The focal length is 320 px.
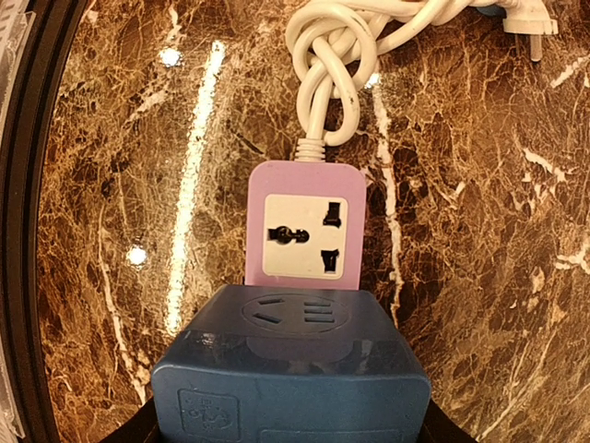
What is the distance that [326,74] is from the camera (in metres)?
0.132

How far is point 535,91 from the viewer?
140mm

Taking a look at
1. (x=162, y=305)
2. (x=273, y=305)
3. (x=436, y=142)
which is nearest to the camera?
(x=273, y=305)

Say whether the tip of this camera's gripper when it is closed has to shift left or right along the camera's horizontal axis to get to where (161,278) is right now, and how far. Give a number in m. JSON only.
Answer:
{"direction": "left", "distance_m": 0.071}

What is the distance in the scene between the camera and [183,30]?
15.5 centimetres

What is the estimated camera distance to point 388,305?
15.9 cm

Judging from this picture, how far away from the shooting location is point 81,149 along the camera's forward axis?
16.6cm

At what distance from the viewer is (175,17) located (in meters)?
0.154

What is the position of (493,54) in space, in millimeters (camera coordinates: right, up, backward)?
(123, 99, -141)

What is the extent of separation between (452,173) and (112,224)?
0.632ft

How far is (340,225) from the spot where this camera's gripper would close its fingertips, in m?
0.065

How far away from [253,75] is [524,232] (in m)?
0.177

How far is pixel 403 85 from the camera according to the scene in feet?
0.486

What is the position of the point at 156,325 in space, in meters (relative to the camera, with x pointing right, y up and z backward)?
(-0.077, -0.061, -0.171)

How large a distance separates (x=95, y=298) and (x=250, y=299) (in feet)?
0.451

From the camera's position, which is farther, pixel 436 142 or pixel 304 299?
pixel 436 142

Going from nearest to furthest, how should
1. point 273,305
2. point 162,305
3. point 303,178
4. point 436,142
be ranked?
1. point 273,305
2. point 303,178
3. point 436,142
4. point 162,305

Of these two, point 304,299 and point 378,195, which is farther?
point 378,195

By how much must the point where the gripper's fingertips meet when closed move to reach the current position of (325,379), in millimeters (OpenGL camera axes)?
(7, 23, 40)

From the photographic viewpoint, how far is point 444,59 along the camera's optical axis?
0.144 m

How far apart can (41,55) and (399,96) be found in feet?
0.813

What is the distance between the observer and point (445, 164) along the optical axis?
15.0cm

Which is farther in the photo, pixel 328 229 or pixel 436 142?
pixel 436 142

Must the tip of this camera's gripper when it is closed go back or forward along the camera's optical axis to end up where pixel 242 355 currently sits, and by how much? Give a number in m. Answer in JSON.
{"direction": "back", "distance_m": 0.032}

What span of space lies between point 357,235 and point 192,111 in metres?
0.108

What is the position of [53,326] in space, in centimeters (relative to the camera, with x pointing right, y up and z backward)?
(-17.0, -7.6, -18.0)

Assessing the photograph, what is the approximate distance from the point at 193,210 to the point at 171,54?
0.092m
